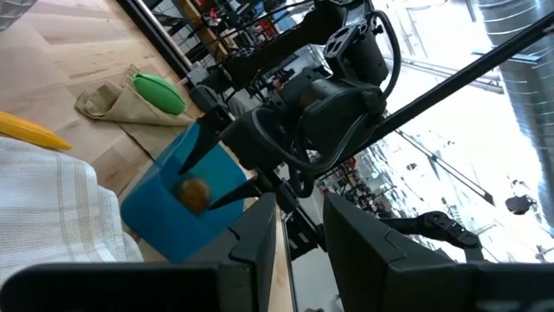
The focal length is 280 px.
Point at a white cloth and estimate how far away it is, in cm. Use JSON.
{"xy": [61, 220], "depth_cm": 20.3}
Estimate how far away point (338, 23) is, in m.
0.562
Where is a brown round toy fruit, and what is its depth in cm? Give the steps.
Pixel: (193, 194)
Edge pixels: (183, 181), (208, 207)
Apparent span = √((208 − 183)² + (207 − 181)²) = 36 px
Real span ≈ 4.2 cm
Distance = focal length × real span / apparent span = 280 × 4.2 / 36 = 32.7 cm
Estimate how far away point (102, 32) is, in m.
0.469
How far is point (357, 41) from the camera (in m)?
0.314
